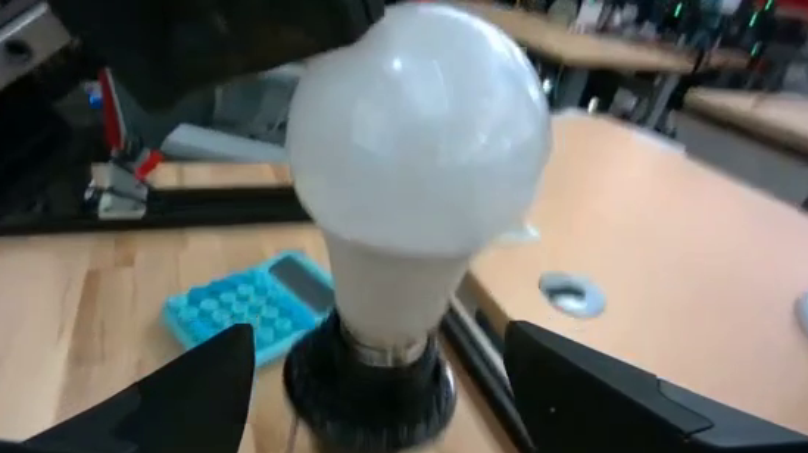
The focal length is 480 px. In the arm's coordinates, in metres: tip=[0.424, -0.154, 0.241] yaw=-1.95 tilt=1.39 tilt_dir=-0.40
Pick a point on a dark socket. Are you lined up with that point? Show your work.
Dark socket: pixel (370, 386)
Going straight down, the gripper lands at: (391, 346)
Gap right in the image ~ 0.001 m
Gap up in the image ~ 0.017 m, after correcting for the viewing angle (in raw pixels, the point is below the landing spot)
Image right, in the arm's axes = (cos(yaw), sin(yaw)) = (cos(-1.95), sin(-1.95)) = (-0.370, -0.929)
Image up, in the arm's axes = (-sin(yaw), cos(yaw)) = (0.929, -0.370)
Move = gap right * image right + gap up * image up = 0.001 * (-0.370, -0.929) + 0.017 * (0.929, -0.370) = (0.015, -0.007) m
Target = tip + move = (0.424, -0.154) + (0.015, -0.007) = (0.439, -0.161) m
Distance to move = sqrt(0.015**2 + (-0.007)**2) = 0.017 m
Lined up (within 0.02 m)? 0.017 < 0.02, so yes
